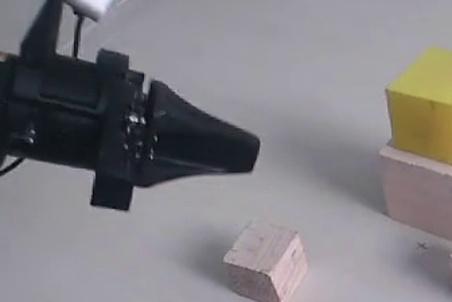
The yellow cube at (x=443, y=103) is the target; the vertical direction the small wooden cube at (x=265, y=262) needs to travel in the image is up.
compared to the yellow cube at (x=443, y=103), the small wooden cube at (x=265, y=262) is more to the left in this shot.
